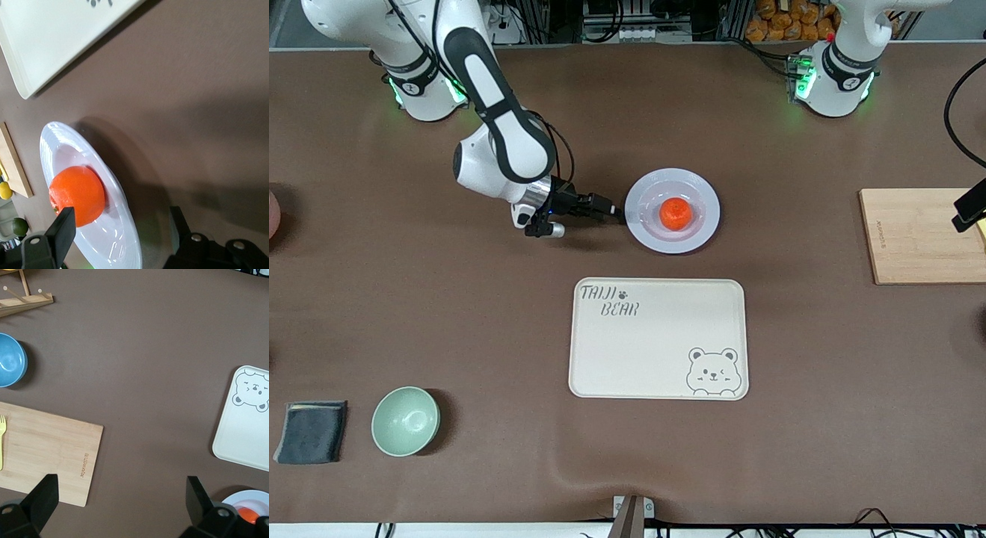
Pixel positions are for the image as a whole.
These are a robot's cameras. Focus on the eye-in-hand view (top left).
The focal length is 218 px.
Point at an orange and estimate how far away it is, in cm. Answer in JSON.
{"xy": [77, 194], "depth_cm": 24.6}
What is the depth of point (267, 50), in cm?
10.8
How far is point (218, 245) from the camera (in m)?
0.11
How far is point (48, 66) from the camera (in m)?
0.28
